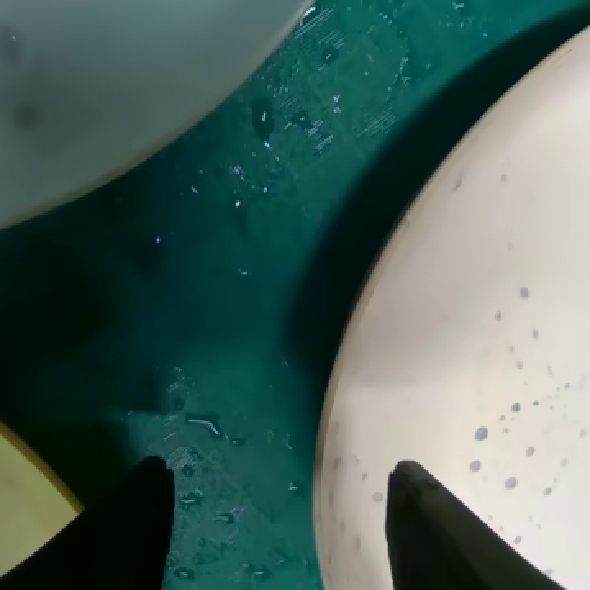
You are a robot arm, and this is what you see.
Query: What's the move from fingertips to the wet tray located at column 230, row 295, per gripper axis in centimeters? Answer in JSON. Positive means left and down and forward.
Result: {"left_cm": 0.9, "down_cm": -2.5, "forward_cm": 2.5}
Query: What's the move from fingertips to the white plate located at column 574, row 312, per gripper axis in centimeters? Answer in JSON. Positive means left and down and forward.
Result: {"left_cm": -6.8, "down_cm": -1.6, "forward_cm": 3.7}
